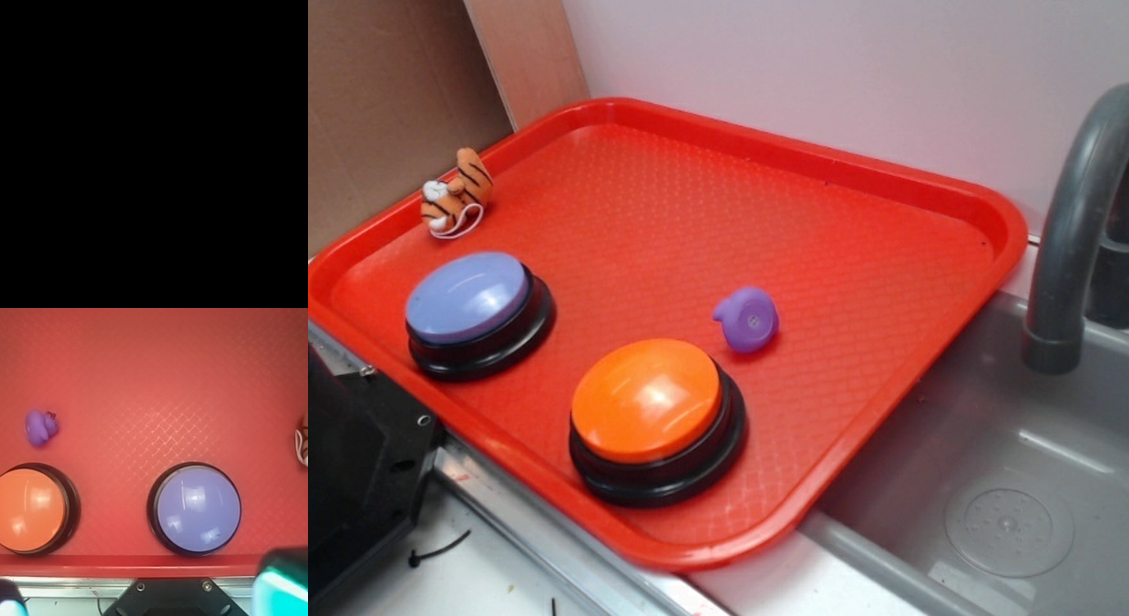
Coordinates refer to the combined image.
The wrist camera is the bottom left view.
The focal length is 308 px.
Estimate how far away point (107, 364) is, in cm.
29.9
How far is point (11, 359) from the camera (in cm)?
29.8
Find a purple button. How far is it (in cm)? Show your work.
Location: (195, 508)
Edge pixels: (194, 463), (194, 555)
Size in pixels = 555 − 463 = 92 px
Real size ≈ 7.8 cm
Depth = focal length × real size ÷ size in pixels = 308 × 7.8 ÷ 92 = 26.1 cm
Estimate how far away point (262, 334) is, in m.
0.303
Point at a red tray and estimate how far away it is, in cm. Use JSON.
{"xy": [142, 364], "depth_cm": 29.9}
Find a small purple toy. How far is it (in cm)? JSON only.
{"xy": [41, 427], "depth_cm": 26.9}
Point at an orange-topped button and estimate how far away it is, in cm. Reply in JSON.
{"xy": [29, 510], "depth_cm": 25.5}
